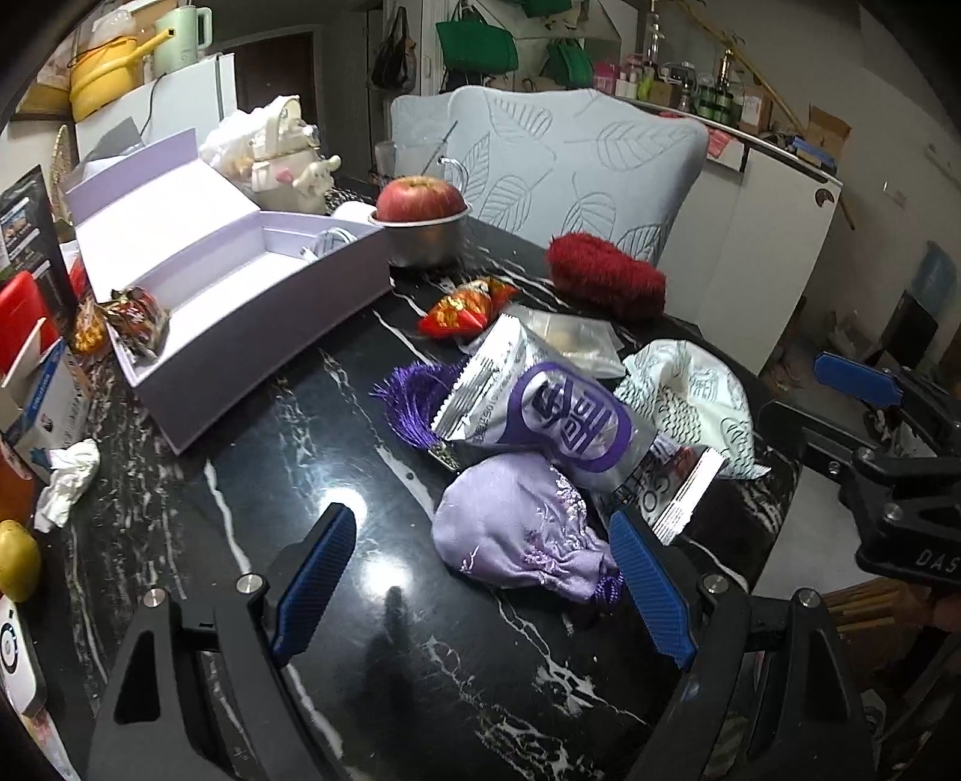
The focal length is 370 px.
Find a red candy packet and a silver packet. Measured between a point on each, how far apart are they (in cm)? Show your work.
Red candy packet: at (472, 307), depth ≈ 22.8 cm
Silver packet: at (518, 394), depth ≈ 15.1 cm
Offset in the image plane ≈ 6.1 cm
Depth offset = 22.8 - 15.1 = 7.7 cm
Total distance = √(offset in the image plane² + depth offset²) = √(6.1² + 7.7²) = 9.8 cm
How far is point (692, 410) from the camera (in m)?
0.17
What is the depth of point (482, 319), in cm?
22.5
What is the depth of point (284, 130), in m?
0.30
